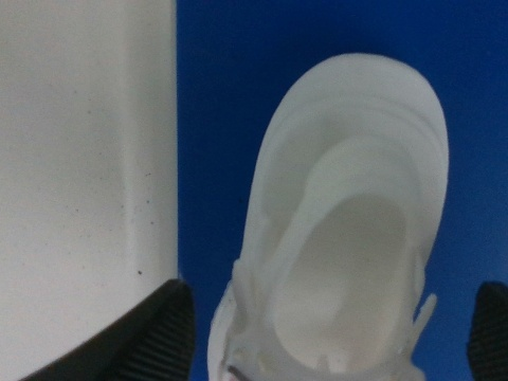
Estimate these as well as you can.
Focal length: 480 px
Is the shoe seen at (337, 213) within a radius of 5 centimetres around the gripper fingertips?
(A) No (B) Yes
B
